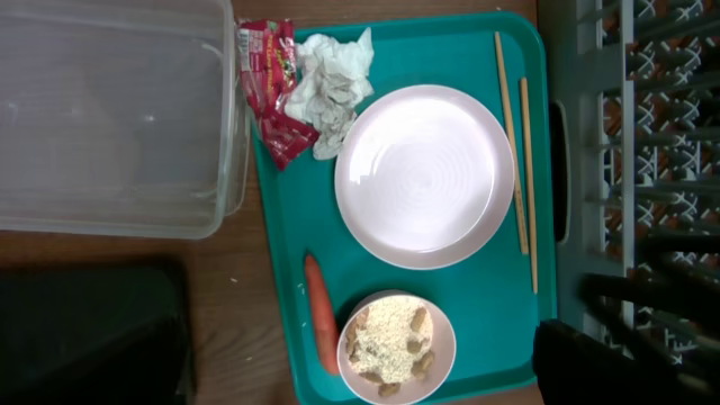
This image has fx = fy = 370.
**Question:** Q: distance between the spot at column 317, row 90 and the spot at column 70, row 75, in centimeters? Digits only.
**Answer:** 23.6

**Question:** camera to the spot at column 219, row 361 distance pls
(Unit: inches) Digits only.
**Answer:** 15.5

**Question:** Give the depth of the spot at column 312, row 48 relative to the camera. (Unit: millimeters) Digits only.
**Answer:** 340

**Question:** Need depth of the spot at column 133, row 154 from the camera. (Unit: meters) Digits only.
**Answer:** 0.357

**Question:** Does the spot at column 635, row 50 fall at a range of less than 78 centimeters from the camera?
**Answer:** Yes

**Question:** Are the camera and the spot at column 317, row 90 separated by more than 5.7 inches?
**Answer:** Yes

